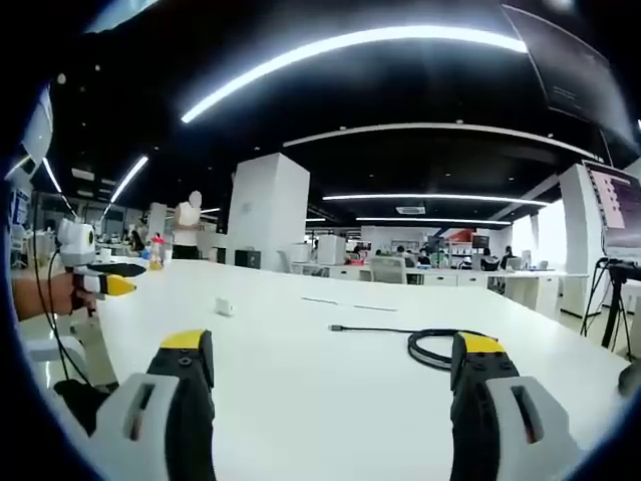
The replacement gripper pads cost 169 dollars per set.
which one closer to camera, pixel (510,195) or the adapter near (224,307)?
=> The adapter near (224,307) is closest.
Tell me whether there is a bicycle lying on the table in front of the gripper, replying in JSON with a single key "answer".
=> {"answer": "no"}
I'm wondering how far pixel (203,281) is from pixel (286,195). [m]
=> Around 3.06 m.
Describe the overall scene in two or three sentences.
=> A wide-angle view shows a large open office with a dark ceiling and long strip lights. In the foreground, two gripper fingers with yellow tips reach over a white table holding a coiled black cable and a few small white items. People, desks and chairs can be seen in the background.
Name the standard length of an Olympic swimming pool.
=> 50 metres
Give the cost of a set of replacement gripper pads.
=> A set of replacement gripper pads costs 169 dollars.
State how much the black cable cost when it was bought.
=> I can't tell what the cable cost from a photo.
how far is it pixel (193,159) to the adapter near (224,307)
[m]
=> That's roughly 4.47 m.
depth of pixel (286,195)
[m]
=> Around 3.68 m.
